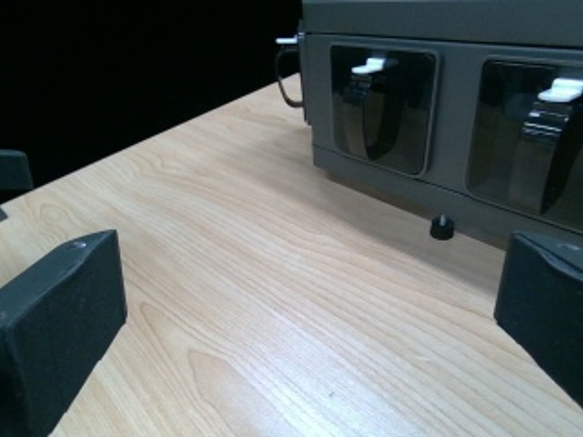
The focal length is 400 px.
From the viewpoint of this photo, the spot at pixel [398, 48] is 23.3 cm away.
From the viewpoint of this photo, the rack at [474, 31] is 20.0 cm away.
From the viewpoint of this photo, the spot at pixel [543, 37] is 18.2 cm away.
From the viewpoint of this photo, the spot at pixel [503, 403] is 18.8 cm away.
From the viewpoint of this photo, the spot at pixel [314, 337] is 23.5 cm away.
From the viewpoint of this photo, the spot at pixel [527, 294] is 8.5 cm away.
